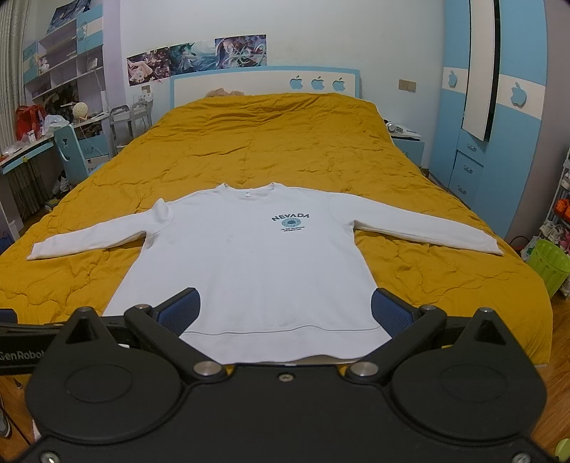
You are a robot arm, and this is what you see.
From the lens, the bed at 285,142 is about 127 cm away.
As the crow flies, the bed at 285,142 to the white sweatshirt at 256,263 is 92 cm.
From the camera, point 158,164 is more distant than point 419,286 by 61 cm.
